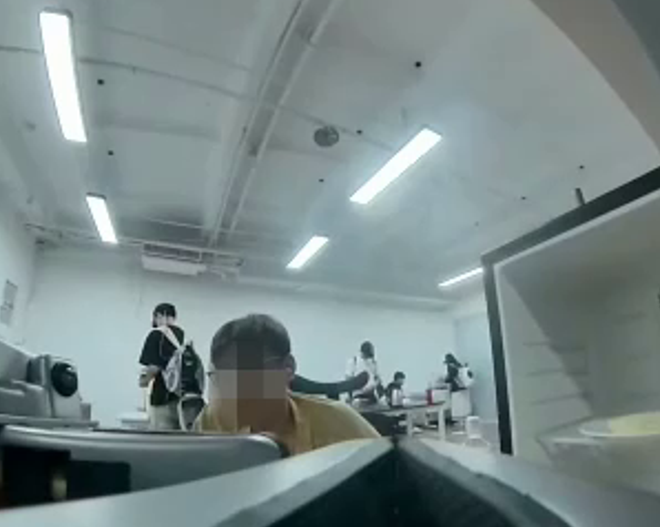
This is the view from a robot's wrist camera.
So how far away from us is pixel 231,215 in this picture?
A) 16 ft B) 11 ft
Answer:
A)
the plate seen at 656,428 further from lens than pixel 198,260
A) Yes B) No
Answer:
B)
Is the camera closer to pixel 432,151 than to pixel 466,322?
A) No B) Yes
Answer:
B)
